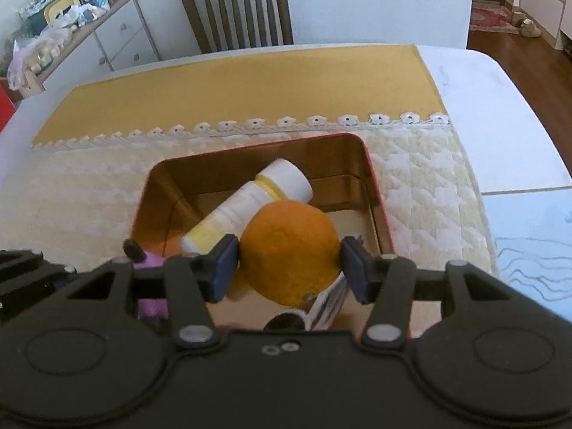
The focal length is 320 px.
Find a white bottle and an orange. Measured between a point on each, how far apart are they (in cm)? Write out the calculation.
White bottle: at (280, 181), depth ≈ 23.9 cm
Orange: at (289, 247), depth ≈ 12.7 cm
Gap in the image plane ≈ 2.3 cm
Depth gap = 23.9 - 12.7 = 11.2 cm
Distance = √(gap in the image plane² + depth gap²) = √(2.3² + 11.2²) = 11.4 cm
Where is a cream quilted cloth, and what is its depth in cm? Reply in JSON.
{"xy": [68, 204], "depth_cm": 33.4}
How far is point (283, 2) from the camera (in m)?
0.867
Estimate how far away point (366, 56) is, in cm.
42.7
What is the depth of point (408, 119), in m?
0.334
